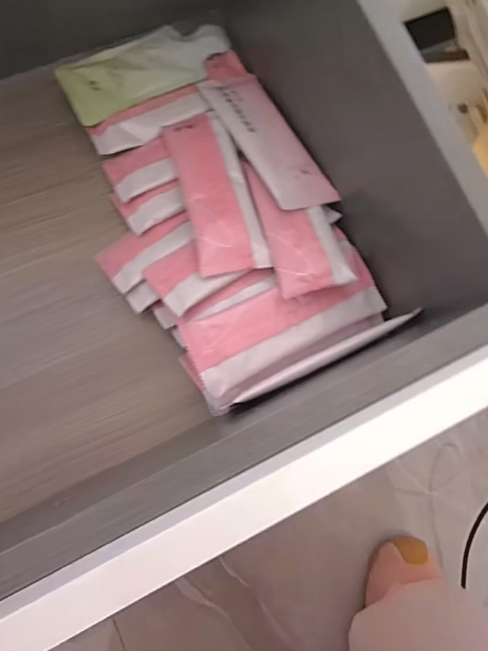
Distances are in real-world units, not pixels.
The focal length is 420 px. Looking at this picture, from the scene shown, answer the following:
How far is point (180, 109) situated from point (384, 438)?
33.5cm

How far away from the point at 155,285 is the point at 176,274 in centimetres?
1.9

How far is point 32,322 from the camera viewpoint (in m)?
0.362

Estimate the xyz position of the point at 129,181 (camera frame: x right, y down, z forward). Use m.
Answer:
(-0.100, -0.126, 0.367)

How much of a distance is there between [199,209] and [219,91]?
0.407ft

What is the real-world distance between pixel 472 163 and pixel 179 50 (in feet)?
0.989

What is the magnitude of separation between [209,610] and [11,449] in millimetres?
268

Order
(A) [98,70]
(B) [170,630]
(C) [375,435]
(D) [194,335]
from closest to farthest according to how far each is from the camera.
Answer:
(C) [375,435], (D) [194,335], (A) [98,70], (B) [170,630]

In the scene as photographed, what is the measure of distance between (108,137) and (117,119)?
0.019m

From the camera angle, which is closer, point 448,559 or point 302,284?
point 302,284

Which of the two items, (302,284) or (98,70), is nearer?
(302,284)

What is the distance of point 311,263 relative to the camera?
0.319m

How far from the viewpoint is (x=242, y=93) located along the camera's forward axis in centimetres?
37.2

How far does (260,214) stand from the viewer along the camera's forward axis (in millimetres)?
344

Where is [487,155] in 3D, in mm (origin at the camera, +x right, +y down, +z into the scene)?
(240, -168, 413)

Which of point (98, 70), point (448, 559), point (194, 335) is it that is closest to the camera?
point (194, 335)

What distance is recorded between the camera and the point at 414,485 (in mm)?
494

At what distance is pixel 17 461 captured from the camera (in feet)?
1.107

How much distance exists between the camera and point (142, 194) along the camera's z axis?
36.5 centimetres

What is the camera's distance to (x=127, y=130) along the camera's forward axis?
1.218 feet

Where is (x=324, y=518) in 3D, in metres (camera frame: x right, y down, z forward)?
(0.091, 0.219, 0.475)

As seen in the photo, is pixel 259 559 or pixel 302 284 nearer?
pixel 302 284

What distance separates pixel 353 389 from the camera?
0.207m
